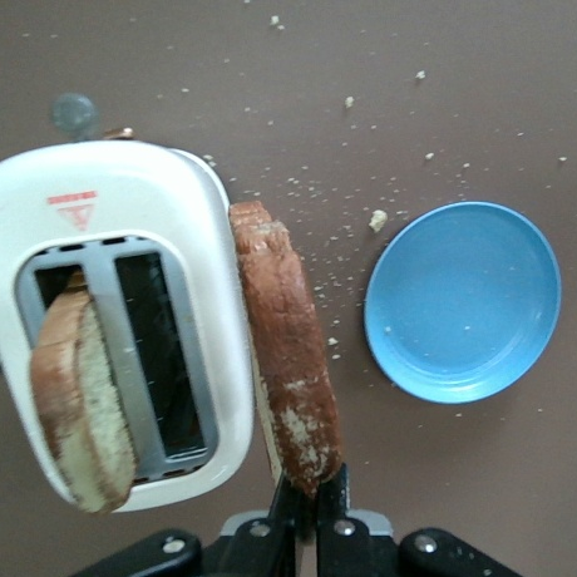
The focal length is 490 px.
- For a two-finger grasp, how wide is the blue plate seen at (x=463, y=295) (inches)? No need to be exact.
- I'd say 8 inches.
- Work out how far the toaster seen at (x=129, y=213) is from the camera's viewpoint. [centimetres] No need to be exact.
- Looks like 26 centimetres.
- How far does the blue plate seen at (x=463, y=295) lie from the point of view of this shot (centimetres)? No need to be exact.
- I'd say 48 centimetres.
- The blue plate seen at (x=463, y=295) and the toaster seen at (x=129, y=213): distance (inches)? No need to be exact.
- Just about 13 inches.
